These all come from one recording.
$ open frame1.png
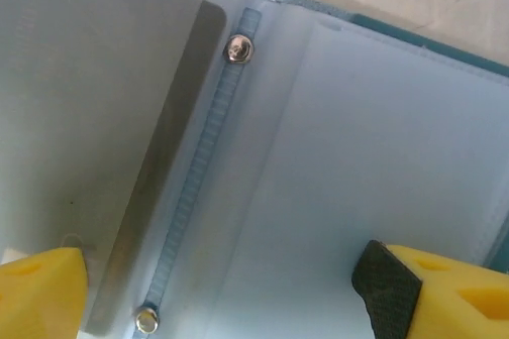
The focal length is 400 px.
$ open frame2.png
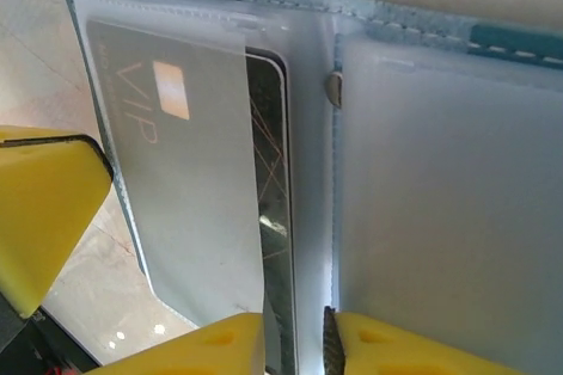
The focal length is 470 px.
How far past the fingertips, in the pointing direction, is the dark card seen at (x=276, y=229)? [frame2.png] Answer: Along where the gripper points, the separation between its tips and the dark card seen at (x=276, y=229) is 0.8 cm.
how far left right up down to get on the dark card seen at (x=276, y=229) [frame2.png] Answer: To line the gripper up with the dark card seen at (x=276, y=229), it should move 0.4 cm to the left and 2.0 cm up.
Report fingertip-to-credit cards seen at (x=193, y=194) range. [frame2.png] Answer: The credit cards seen at (x=193, y=194) are located 3.7 cm from the end effector's fingertips.
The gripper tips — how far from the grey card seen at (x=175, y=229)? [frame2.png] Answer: The grey card seen at (x=175, y=229) lies roughly 4.2 cm from the fingertips.
